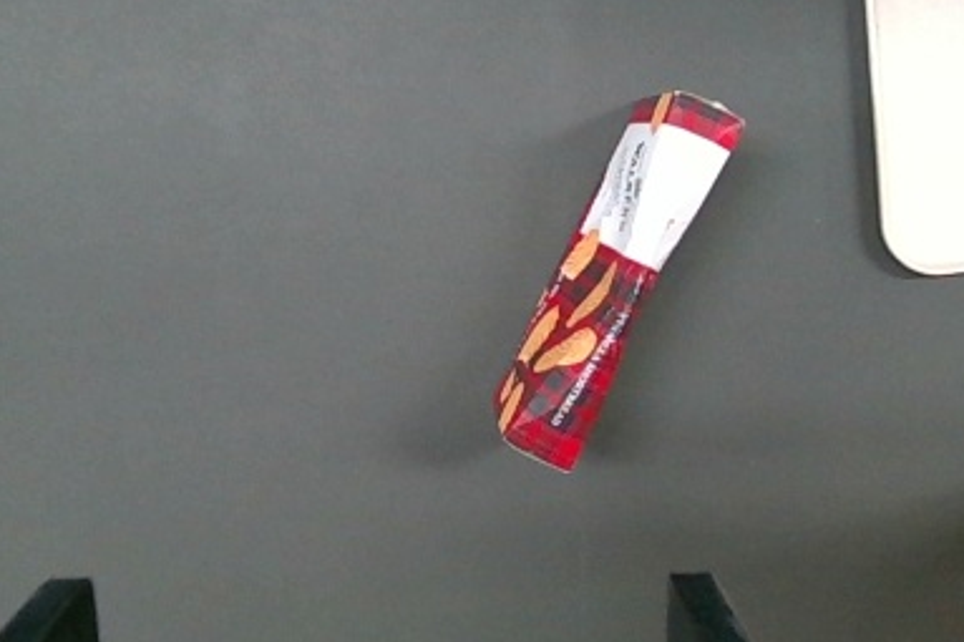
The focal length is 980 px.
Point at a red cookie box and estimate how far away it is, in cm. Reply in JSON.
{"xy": [612, 280], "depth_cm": 52.8}
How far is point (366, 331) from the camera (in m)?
0.63
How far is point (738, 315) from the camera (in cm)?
61.9
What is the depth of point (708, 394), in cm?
62.4
